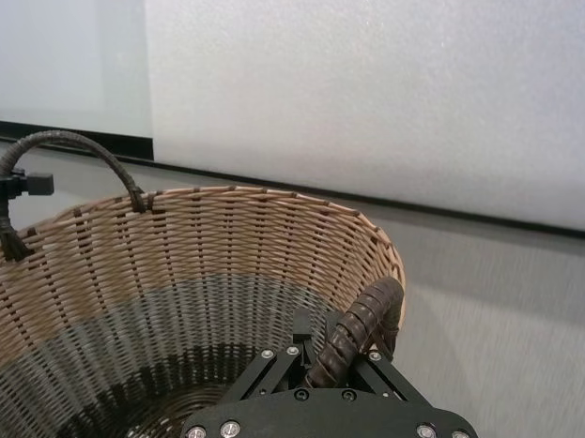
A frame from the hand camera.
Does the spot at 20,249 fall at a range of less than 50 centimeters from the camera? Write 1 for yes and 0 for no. 1
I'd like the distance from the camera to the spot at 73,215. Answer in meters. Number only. 0.379
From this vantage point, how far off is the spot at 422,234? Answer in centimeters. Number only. 53.4
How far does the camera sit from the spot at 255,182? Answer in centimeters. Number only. 66.2
